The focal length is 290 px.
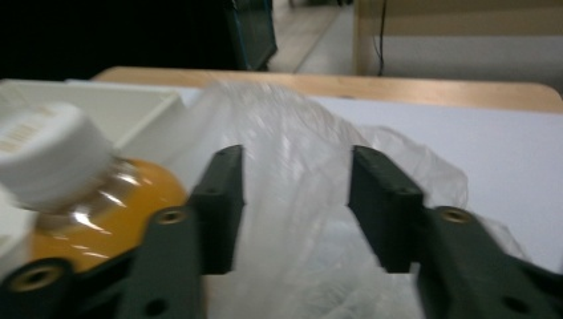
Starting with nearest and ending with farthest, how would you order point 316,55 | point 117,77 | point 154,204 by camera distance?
point 154,204 → point 117,77 → point 316,55

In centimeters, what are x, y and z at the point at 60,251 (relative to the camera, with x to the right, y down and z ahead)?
(-8.6, 3.6, 11.1)

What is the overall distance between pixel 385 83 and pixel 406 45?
190.1 cm

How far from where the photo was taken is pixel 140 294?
0.158ft

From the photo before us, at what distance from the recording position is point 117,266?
0.063 m

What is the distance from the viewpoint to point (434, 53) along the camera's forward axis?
187.7 centimetres

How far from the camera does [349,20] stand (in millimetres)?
2573

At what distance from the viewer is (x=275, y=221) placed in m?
0.235

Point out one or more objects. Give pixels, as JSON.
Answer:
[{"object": "bag", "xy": [299, 133]}, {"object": "bottle", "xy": [100, 205]}]

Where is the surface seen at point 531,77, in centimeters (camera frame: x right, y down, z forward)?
(132.6, -43.0, 151.5)

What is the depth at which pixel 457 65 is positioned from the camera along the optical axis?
172.4cm

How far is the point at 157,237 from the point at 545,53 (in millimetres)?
2295

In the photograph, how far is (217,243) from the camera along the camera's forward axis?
7.7cm

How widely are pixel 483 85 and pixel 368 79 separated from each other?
0.150m

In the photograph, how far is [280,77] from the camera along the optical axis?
0.490 m

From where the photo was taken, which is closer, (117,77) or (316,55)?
(117,77)

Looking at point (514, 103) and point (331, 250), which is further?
point (514, 103)

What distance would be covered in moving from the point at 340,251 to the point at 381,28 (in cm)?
136.0
